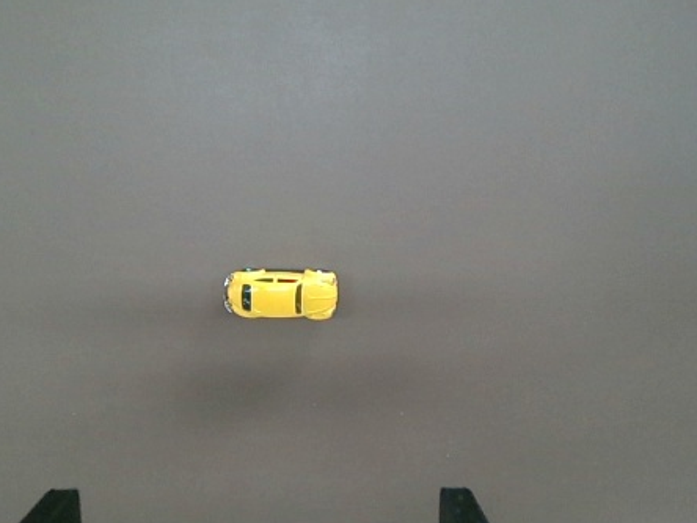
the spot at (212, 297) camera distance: 23 inches
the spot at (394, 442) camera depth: 25 inches
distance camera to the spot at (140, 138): 22 inches
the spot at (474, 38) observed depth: 23 inches
